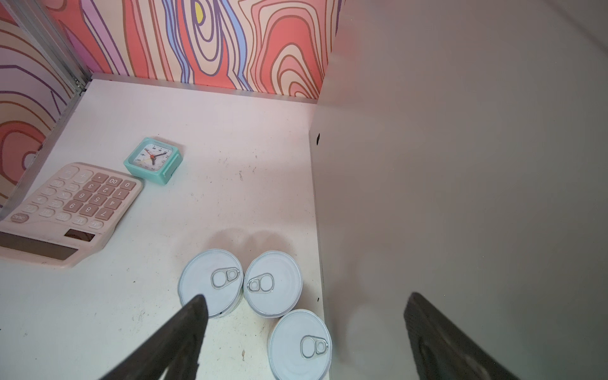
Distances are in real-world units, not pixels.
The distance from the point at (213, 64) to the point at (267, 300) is 47 cm.
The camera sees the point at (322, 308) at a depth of 32 cm.
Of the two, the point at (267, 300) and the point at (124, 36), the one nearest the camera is the point at (267, 300).
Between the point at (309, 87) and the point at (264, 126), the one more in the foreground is the point at (264, 126).
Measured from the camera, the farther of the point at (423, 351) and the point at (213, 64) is the point at (213, 64).
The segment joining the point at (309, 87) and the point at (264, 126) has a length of 17 cm.
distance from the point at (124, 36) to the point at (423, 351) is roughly 63 cm
